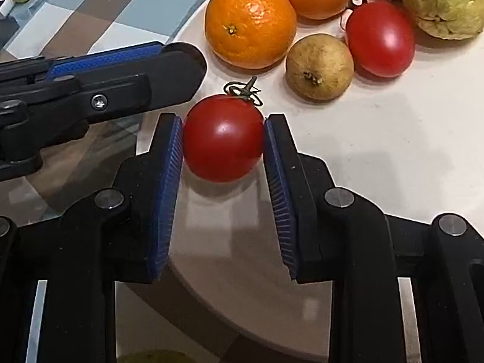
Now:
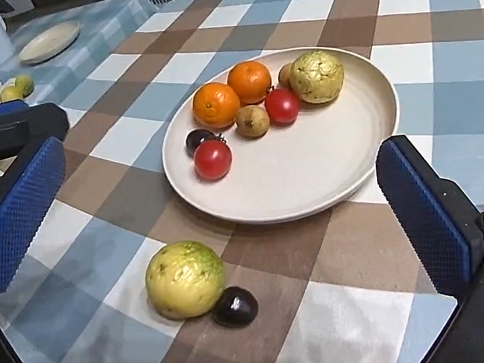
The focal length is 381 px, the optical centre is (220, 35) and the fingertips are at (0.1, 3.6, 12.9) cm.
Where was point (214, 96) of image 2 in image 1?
[244, 12]
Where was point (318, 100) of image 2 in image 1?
[455, 36]
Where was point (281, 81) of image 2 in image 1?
out of view
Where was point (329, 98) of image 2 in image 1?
[474, 34]
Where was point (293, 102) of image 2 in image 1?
[404, 35]
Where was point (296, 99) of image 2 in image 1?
[410, 28]
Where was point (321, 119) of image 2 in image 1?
[452, 72]
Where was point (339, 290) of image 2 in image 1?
out of view
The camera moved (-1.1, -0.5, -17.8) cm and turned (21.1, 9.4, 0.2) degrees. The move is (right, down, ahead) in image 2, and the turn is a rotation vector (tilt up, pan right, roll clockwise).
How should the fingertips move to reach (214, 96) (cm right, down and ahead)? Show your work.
Match in image 1: (244, 12)
Lens distortion: small
Corrected for the turn = (244, 12) rotated by (-21.1, -9.4, -0.2) degrees = (180, 157)
Parallax in y = 157 - 96 = 61 px
Pixels from centre = 157 - 35 = 122 px
Depth = (focal length · move down - pixels from centre · move ahead) / parallax = (381 · (-0.5) - 122 · (-17.8)) / 61 = (-190.5 - (-2171.6)) / 61 = 1981.1 / 61 = 32.5 cm
Right of the camera = (x - centre x) · depth / focal length = (214 - 220) · 32.5 / 381 = -0.5 cm
Down from the camera = (y - centre y) · depth / focal length = (96 - 35) · 32.5 / 381 = 5.2 cm
Offset = (right, down, depth) - fingertips = (-0.5, 5.2, 32.5) - (0.1, 3.6, 12.9) = (-0.6, 1.6, 19.6) cm
If I closed now, would that point be between the fingertips? no
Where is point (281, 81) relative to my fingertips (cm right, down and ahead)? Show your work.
Match in image 1: out of view, so can't triangulate
Depth ≈ 35.7 cm
Right of the camera ≈ 5.8 cm
Down from the camera ≈ 4.5 cm
Offset = (right, down, depth) - fingertips = (5.8, 4.5, 35.7) - (0.1, 3.6, 12.9) = (5.7, 0.9, 22.8) cm
If I closed now, would that point be between the fingertips? no
